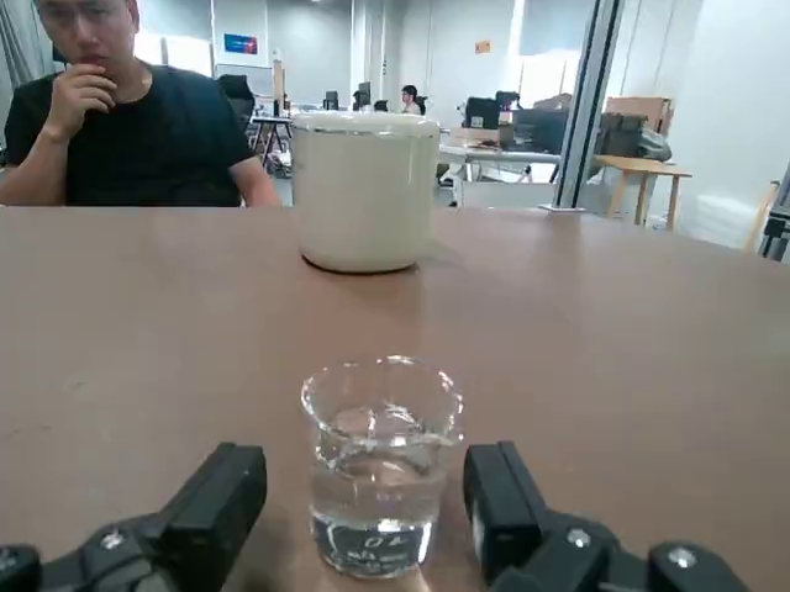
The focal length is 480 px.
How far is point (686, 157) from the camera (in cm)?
348.1
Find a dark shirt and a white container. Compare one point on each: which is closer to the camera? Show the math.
Dark shirt: at (166, 148), depth ≈ 108.3 cm
White container: at (363, 165), depth ≈ 39.7 cm
Compare the depths: 39.7 < 108.3
Answer: white container
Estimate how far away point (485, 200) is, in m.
2.702
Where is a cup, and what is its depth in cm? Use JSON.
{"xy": [361, 529], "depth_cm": 14.5}
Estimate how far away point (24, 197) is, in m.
0.954
